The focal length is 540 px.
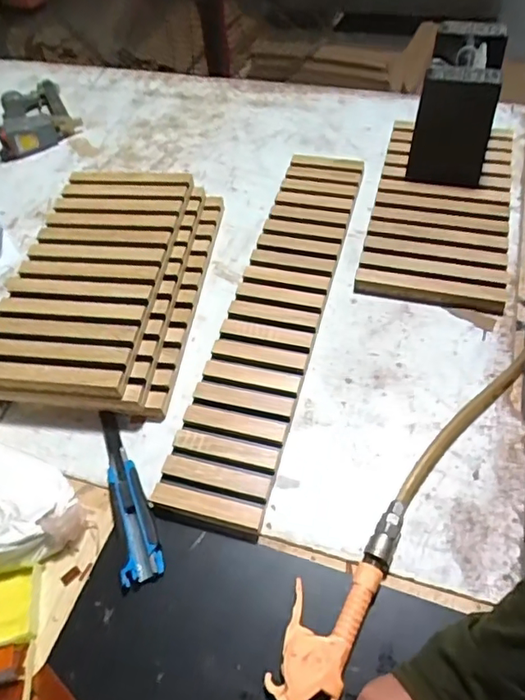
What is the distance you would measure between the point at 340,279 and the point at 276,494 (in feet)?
0.97

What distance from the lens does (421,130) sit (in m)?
0.76

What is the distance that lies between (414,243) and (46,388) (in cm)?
48.7

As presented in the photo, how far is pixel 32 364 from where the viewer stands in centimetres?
58.6

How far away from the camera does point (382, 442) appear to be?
0.57 metres

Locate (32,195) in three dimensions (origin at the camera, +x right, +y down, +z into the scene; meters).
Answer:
(-0.363, -0.244, 0.846)

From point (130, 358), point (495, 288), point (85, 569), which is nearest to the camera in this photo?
point (85, 569)

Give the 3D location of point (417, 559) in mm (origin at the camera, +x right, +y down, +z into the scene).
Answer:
(144, 195, 501)

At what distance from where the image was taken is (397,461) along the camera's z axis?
0.56m

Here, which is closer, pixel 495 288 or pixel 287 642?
pixel 287 642

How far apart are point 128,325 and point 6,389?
0.15 m

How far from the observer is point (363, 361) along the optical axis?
0.63 m

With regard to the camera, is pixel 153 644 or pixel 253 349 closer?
pixel 153 644

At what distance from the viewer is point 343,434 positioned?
1.890ft

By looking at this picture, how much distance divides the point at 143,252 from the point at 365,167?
37.0 centimetres

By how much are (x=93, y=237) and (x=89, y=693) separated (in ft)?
1.65

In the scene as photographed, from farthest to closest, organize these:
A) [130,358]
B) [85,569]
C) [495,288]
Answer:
1. [495,288]
2. [130,358]
3. [85,569]

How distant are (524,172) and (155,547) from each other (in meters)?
0.74

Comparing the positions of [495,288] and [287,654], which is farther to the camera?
[495,288]

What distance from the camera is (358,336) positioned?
25.51 inches

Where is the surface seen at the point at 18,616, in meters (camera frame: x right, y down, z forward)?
(-0.227, 0.248, 0.498)

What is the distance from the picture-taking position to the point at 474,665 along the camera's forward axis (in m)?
0.39

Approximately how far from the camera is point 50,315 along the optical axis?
62.6 cm
